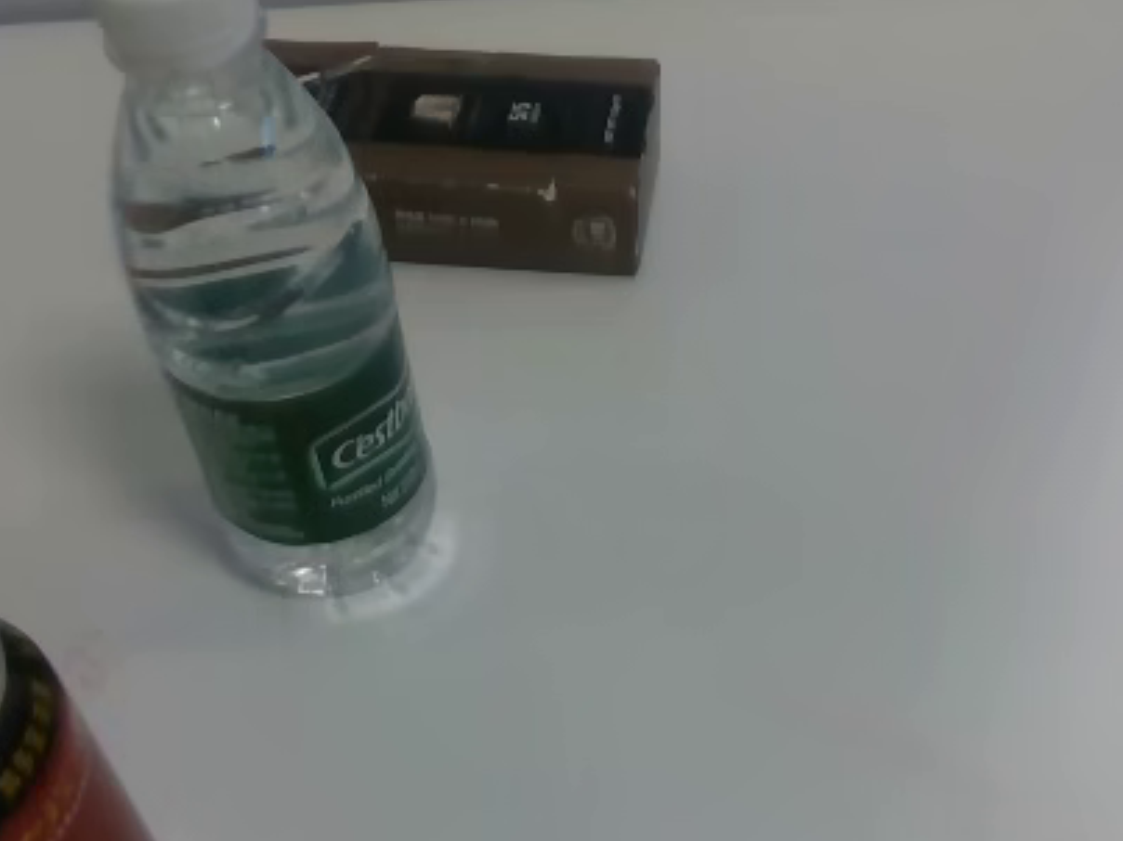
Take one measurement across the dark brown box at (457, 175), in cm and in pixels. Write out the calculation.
Actual span ≈ 6.9 cm
Edge pixels: (453, 262), (465, 53)
Span in pixels = sqrt((465 - 453)^2 + (262 - 53)^2) = 209 px
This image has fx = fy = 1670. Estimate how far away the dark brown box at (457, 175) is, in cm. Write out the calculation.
Depth = focal length * actual span / span in pixels = 1670 * 6.9 / 209 = 55.1 cm
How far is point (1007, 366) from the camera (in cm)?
51.7
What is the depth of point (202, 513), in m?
0.486
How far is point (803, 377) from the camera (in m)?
0.515
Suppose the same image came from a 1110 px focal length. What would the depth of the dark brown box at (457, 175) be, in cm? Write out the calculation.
Depth = focal length * actual span / span in pixels = 1110 * 6.9 / 209 = 36.6 cm
